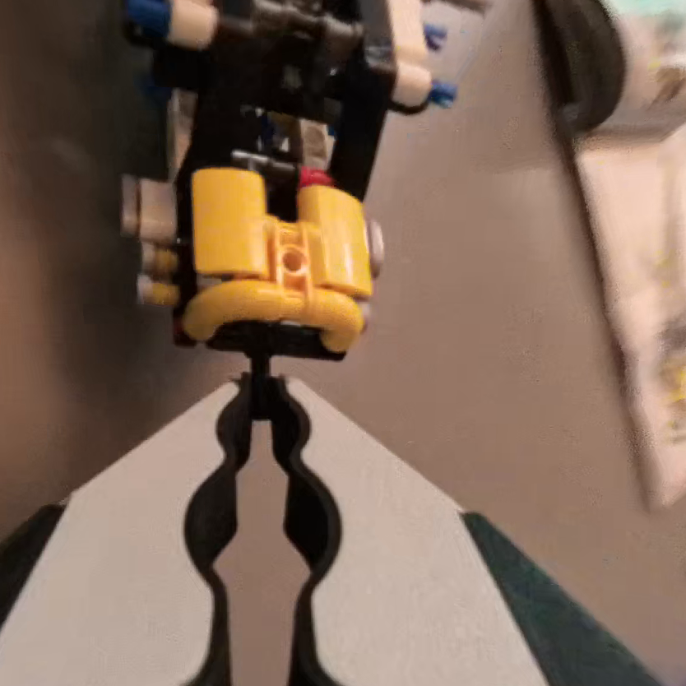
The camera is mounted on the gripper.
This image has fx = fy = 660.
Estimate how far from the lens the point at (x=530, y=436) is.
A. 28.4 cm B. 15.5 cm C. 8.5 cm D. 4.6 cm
A
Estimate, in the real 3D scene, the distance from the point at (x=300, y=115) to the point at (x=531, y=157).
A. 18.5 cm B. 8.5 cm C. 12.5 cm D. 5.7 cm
A
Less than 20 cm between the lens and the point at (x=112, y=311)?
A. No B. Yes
B
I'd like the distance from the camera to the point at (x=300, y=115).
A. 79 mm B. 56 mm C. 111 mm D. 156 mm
D
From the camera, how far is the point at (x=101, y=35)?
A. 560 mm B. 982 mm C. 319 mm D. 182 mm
D
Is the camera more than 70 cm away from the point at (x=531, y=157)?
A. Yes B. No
B
